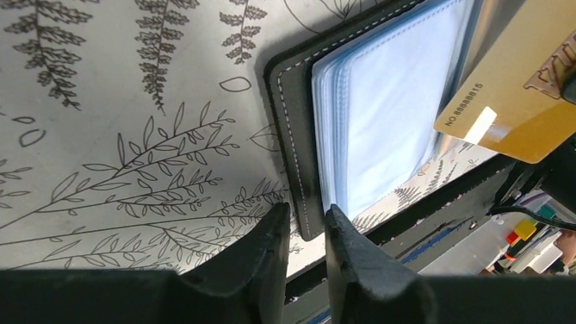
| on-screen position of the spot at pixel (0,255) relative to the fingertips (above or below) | below |
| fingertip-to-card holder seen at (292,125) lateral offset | left: 0.3 cm |
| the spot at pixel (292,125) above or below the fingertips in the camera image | above |
